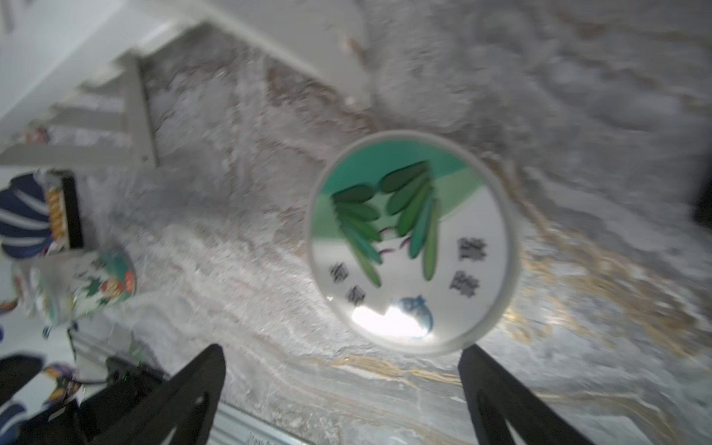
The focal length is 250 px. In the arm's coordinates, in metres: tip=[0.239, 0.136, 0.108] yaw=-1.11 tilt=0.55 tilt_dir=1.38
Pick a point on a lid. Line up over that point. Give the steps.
Lid: pixel (414, 249)
Going straight down, the gripper lands at: (406, 270)
Gap right in the picture ~ 0.016 m
Gap up in the picture ~ 0.032 m
Picture right, in the arm's axes = (cos(yaw), sin(yaw)) = (cos(-1.11), sin(-1.11)) = (0.445, -0.896)
Picture up, in the arm's axes = (-sin(yaw), cos(yaw)) = (0.896, 0.445)
Move = gap right * picture right + gap up * picture up = 0.016 * (0.445, -0.896) + 0.032 * (0.896, 0.445) = (0.036, 0.000) m
Goal = tip + move = (0.239, 0.136) + (0.036, 0.000) = (0.275, 0.136) m
Distance to move = sqrt(0.036**2 + 0.000**2) = 0.036 m
Lined up before moving (within 0.02 m)? 0.036 >= 0.02, so no
